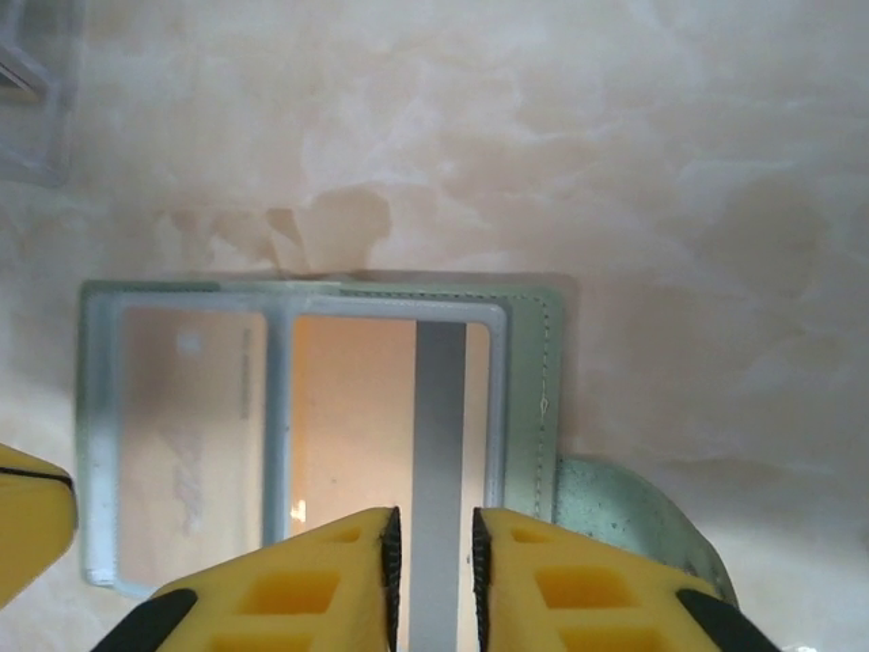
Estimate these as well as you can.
How far is it, along the gripper's heading, from the fingertips to the beige card seen at (192, 363)? I need it in cm. A rough figure will do. Return JSON. Answer: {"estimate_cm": 7}
If the gripper were to line up with the beige card seen at (192, 363), would it shift left or right? Return JSON. Answer: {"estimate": "left"}
